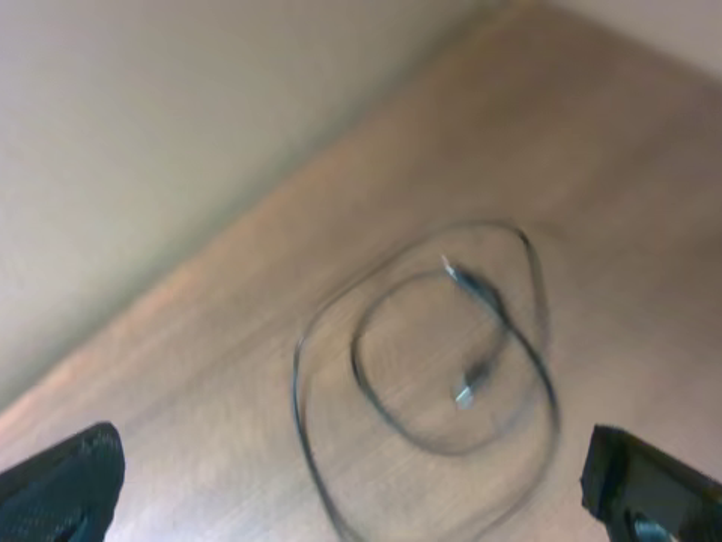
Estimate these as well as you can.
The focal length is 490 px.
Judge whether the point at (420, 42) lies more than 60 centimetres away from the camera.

no

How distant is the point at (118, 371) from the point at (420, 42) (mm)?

approx. 408 millimetres

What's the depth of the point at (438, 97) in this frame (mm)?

approx. 453 millimetres

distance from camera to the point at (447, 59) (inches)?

approx. 18.5 inches

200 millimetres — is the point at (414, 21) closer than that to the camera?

no

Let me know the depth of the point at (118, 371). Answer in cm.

approx. 41.6 centimetres

